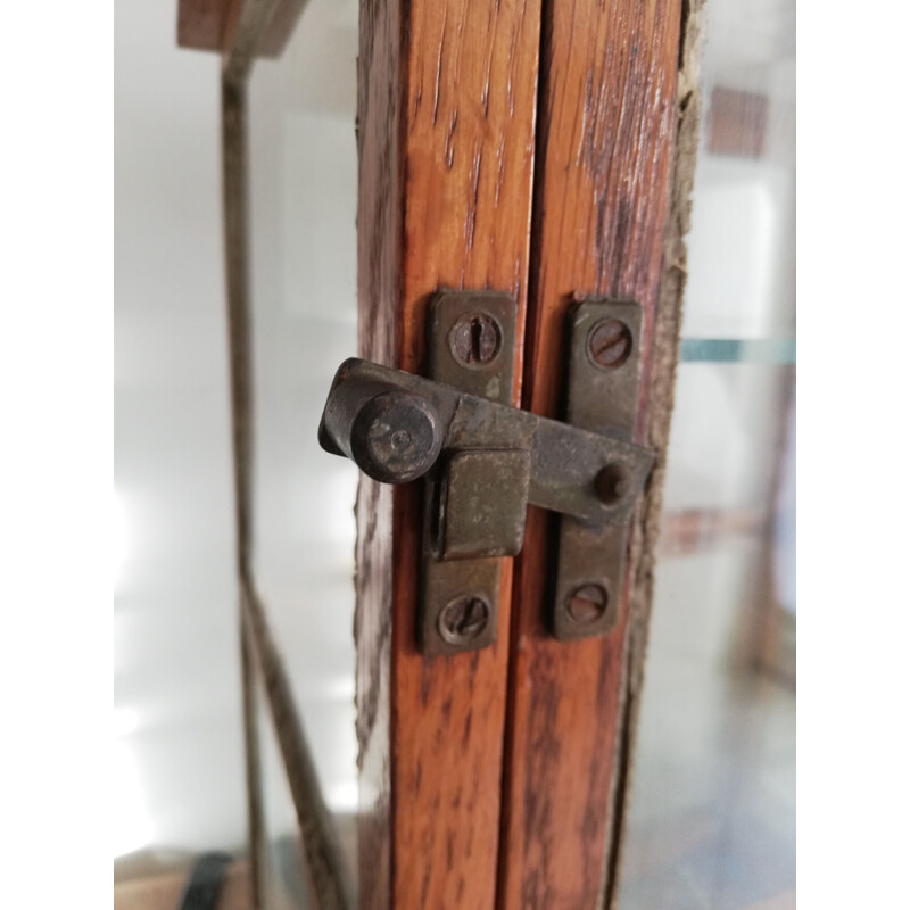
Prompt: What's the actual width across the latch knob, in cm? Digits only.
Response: 1.2

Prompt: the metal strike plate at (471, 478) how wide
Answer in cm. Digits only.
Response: 1.3

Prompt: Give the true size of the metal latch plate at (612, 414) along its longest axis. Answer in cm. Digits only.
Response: 5.0

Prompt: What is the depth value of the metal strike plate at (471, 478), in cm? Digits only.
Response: 15.6

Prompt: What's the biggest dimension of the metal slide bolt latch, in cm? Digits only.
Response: 5.1

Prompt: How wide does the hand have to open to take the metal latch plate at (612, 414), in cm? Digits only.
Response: 1.2

